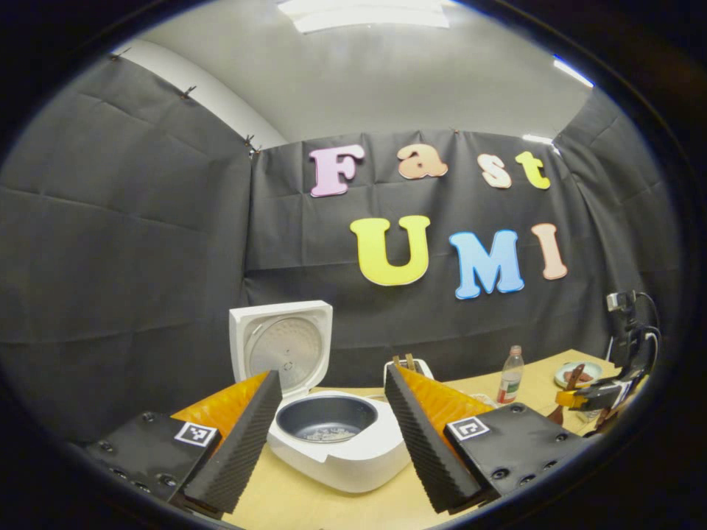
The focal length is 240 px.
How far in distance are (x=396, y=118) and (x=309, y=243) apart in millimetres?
2551

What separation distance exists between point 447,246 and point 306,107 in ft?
9.117

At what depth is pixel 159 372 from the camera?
1.636 ft

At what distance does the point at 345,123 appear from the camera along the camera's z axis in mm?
2648

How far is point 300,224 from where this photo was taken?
3.553 feet

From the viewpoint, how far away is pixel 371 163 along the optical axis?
1117 millimetres

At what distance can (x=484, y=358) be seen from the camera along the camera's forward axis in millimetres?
822

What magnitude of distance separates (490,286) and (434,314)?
0.934ft

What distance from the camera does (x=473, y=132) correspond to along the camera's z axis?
105.5 centimetres

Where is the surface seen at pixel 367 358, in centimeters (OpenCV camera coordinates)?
(6.6, 45.0, 92.2)

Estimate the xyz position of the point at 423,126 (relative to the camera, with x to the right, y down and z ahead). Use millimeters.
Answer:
(953, -2011, 2439)

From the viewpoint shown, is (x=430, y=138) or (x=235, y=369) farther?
(x=430, y=138)

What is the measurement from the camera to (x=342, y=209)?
3.519ft

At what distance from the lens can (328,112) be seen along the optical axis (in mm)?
2432

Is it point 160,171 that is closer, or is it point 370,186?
point 160,171

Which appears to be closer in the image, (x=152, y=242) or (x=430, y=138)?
(x=152, y=242)

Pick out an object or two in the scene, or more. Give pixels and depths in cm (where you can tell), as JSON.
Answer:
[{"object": "white rice cooker", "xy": [339, 459]}, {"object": "dark inner pot", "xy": [325, 420], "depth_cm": 50.1}]

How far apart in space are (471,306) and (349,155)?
1.050 metres
